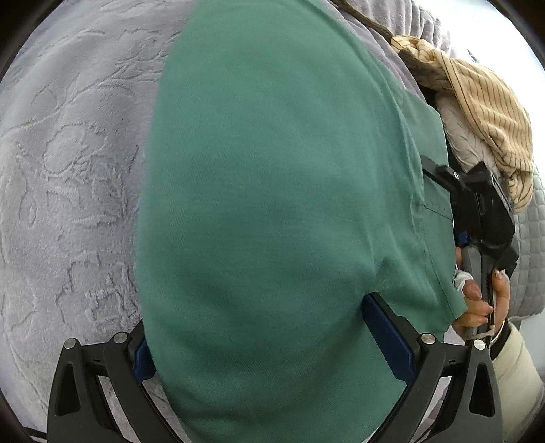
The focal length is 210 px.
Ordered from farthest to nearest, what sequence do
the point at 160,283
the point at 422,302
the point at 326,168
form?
1. the point at 422,302
2. the point at 326,168
3. the point at 160,283

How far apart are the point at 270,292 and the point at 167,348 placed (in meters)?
0.045

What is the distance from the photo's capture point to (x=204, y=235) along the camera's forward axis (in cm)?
6.4

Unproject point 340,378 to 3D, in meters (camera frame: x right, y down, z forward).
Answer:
(0.039, 0.086, 0.096)

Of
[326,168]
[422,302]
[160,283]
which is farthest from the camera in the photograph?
[422,302]

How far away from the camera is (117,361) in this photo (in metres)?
0.047

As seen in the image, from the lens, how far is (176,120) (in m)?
0.061

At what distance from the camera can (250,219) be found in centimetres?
6.9

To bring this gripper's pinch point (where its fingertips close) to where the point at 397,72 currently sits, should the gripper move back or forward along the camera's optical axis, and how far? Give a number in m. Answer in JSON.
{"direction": "forward", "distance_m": 0.127}

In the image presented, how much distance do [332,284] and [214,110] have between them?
8.4cm

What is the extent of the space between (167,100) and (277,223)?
0.063 metres

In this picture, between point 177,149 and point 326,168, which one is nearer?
point 177,149

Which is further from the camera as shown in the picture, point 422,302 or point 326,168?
point 422,302

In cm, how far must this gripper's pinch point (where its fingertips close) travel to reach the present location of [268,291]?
5.9

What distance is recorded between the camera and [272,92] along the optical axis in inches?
2.78

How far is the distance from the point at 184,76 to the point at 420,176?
7.05 inches

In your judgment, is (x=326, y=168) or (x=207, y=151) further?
(x=326, y=168)

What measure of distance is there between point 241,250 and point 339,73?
0.119 m

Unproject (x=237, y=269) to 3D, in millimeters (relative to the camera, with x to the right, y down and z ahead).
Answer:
(-12, 13, 68)

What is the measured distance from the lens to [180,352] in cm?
6.3

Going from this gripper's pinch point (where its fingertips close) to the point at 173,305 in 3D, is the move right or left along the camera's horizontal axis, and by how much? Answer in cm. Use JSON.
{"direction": "left", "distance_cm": 3.3}

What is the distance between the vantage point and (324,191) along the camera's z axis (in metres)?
0.083

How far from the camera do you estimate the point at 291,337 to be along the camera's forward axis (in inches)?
3.13

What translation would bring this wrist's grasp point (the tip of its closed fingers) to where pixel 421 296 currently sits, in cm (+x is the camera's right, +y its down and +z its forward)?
(12.1, 1.8, 0.2)

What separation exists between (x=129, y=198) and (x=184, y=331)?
6.2 cm

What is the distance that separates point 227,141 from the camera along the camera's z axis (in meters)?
0.064

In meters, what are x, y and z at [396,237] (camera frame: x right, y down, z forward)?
(0.084, 0.004, 0.125)
